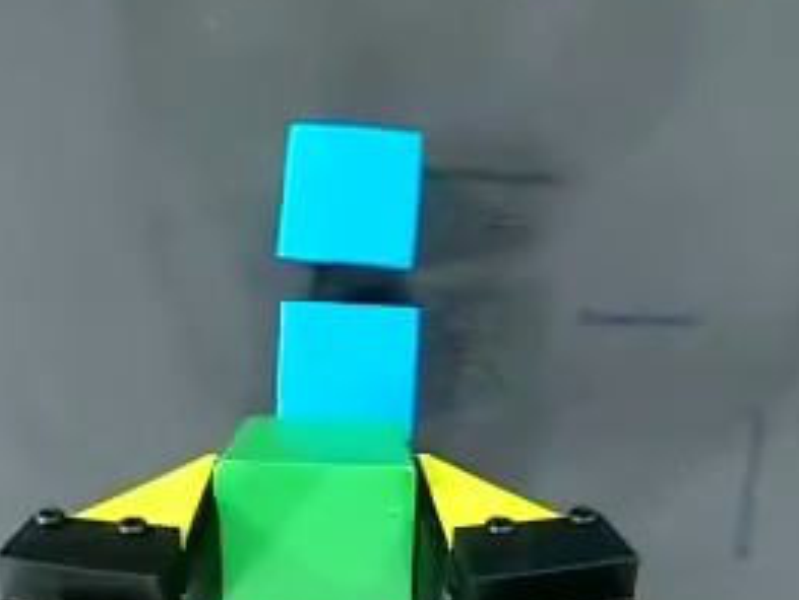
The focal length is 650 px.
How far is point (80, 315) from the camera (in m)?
0.17
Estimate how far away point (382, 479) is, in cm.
9.0
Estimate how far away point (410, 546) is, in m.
0.09
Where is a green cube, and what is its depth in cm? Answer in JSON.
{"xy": [315, 494], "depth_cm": 9.0}
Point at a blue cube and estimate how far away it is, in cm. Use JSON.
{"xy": [352, 205], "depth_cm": 14.1}
